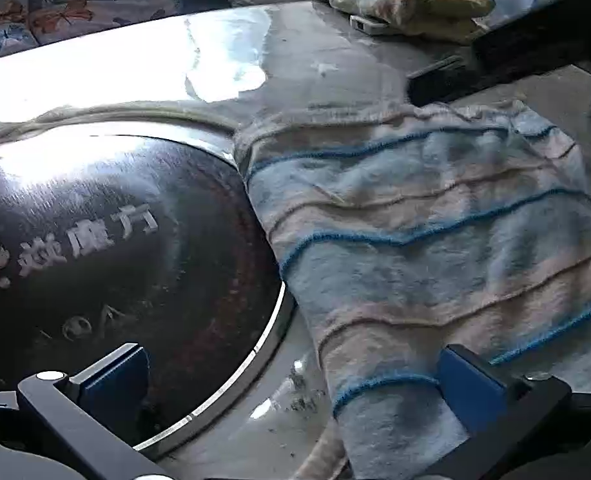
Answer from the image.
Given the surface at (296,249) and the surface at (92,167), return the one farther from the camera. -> the surface at (92,167)
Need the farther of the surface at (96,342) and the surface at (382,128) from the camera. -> the surface at (382,128)
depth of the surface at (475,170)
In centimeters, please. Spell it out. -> twenty-three centimetres
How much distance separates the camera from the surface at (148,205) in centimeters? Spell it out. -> twenty-five centimetres
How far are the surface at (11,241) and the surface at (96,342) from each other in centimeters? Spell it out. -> nine centimetres
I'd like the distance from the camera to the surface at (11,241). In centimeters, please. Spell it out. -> twenty-two centimetres
